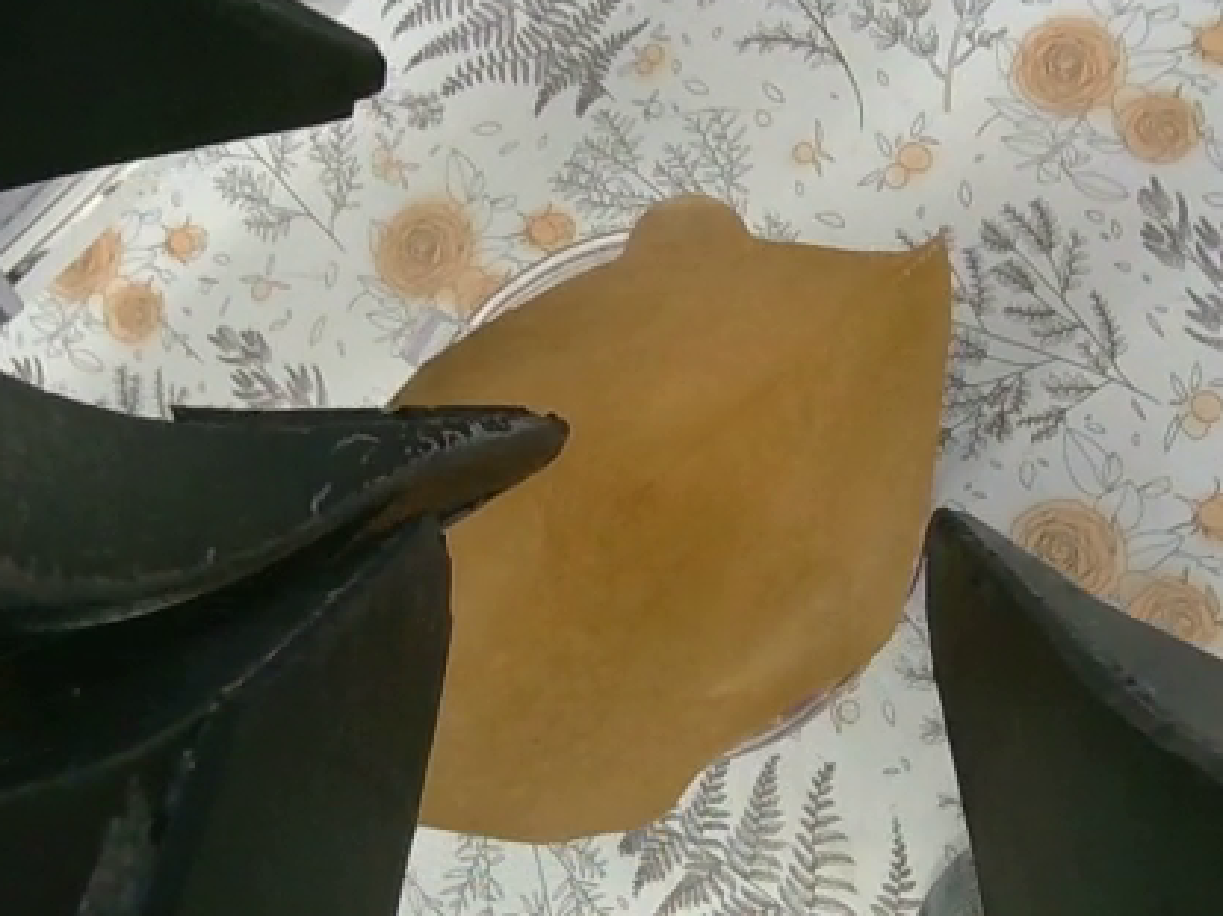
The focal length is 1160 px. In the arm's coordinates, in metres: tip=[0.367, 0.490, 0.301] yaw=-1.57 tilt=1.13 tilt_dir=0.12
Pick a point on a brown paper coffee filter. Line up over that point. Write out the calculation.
Brown paper coffee filter: pixel (704, 565)
Where the gripper would land: (737, 571)
Offset right in the image ≈ -0.005 m
Offset up in the image ≈ 0.001 m
Image right, in the arm's axes = (cos(yaw), sin(yaw)) = (cos(-1.57), sin(-1.57)) = (0.001, -1.000)
Image up, in the arm's axes = (-sin(yaw), cos(yaw)) = (1.000, 0.001)
Move = offset right × image right + offset up × image up = -0.005 × (0.001, -1.000) + 0.001 × (1.000, 0.001) = (0.001, 0.005) m
Goal = tip + move = (0.367, 0.490) + (0.001, 0.005) = (0.368, 0.495) m
Distance to move = √(0.001² + 0.005²) = 0.005 m
Lined up before moving (within 0.02 m)? 0.005 < 0.02, so yes
